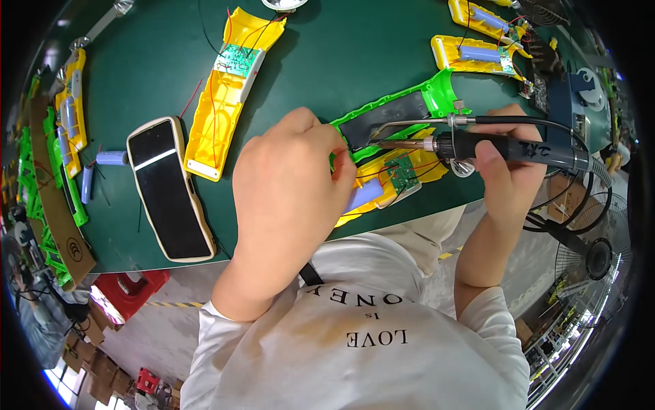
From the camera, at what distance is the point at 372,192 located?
0.603 ft

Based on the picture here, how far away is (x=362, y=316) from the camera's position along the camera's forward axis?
21.2cm

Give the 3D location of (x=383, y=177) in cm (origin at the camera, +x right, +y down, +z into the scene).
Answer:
(5.7, -2.3, 18.6)

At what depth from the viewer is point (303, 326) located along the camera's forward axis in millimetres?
198

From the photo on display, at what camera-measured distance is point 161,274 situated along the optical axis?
1.052 meters

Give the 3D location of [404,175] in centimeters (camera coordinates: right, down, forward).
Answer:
(7.8, -2.5, 18.6)

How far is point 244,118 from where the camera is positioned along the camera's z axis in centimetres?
17.4

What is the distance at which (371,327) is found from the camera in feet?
0.629

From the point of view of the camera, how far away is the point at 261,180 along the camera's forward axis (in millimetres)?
122

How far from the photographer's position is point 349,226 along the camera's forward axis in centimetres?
22.7

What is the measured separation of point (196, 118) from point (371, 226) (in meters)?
0.210

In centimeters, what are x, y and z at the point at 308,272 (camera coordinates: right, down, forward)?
(-1.8, 11.1, 32.6)

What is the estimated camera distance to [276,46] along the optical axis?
14.7 cm
